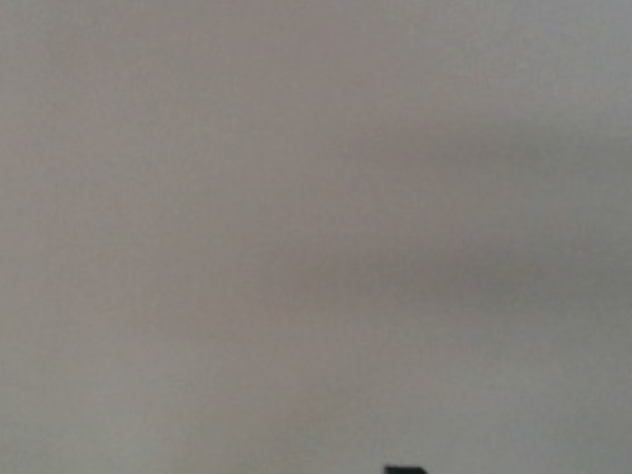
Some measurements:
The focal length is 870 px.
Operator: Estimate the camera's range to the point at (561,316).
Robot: The depth is 67.9 cm.
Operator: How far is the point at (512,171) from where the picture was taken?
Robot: 63.0 cm or so.
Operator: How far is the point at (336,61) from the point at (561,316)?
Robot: Somewhere around 26.0 cm.
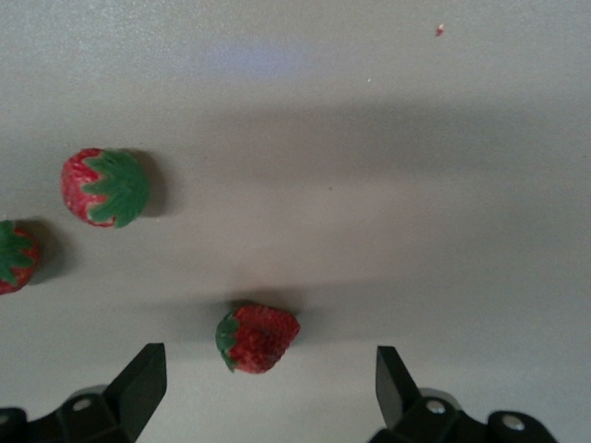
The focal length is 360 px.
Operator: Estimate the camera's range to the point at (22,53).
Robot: The depth is 13.6 cm.
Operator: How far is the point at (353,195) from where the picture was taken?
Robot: 16.1 cm or so.
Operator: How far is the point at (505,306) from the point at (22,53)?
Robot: Somewhere around 24.6 cm.
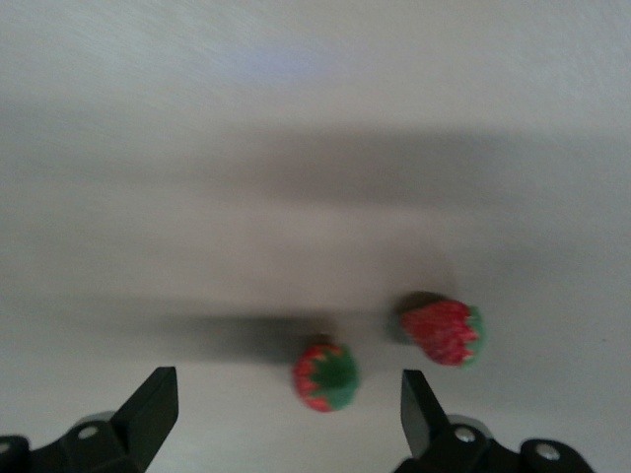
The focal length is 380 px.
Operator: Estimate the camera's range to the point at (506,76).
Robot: The depth is 15.1 cm.
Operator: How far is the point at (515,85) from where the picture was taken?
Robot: 15.2 cm or so.
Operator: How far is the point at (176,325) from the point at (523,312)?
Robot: Somewhere around 17.3 cm.
